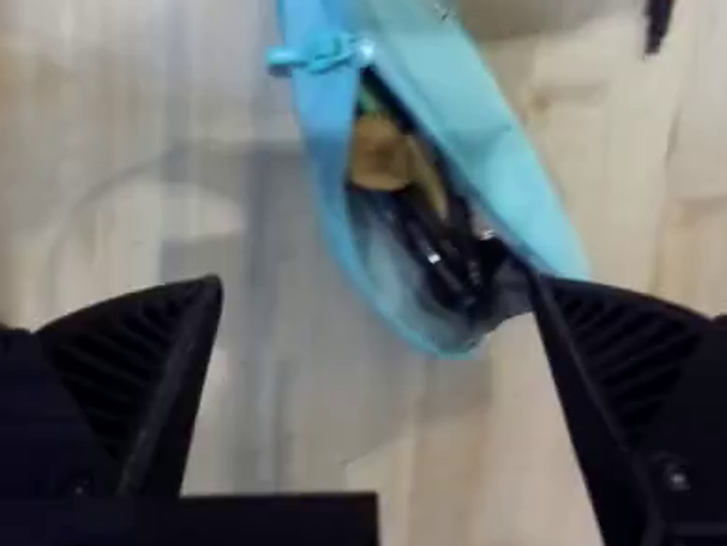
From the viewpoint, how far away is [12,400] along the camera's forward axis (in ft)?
0.425

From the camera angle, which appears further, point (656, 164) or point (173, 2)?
point (656, 164)

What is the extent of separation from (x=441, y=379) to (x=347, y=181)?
155mm

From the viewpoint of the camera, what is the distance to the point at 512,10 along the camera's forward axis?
14.90 inches

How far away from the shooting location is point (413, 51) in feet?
0.998

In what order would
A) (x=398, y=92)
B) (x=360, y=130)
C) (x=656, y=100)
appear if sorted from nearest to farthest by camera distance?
(x=398, y=92), (x=360, y=130), (x=656, y=100)

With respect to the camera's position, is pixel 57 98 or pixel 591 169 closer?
pixel 57 98

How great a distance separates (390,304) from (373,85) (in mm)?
105

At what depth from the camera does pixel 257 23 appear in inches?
14.43

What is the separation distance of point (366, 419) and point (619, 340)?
30.0cm

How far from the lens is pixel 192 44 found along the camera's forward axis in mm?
365

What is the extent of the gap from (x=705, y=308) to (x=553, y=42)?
196mm

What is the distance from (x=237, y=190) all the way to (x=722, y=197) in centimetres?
29.5

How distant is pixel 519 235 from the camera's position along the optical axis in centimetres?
32.7

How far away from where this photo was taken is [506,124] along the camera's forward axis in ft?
1.096

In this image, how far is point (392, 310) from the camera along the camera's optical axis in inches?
12.87

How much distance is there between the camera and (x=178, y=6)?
360mm

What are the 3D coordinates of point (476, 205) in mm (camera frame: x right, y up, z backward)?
(54, 32, -327)

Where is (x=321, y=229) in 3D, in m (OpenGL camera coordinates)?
(-0.025, 0.025, -0.399)

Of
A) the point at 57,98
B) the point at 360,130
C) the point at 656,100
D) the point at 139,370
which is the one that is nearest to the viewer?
the point at 139,370

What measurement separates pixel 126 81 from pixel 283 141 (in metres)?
0.090

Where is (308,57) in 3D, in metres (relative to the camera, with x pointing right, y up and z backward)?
(-0.025, 0.098, -0.308)

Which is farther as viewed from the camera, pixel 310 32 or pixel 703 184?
pixel 703 184
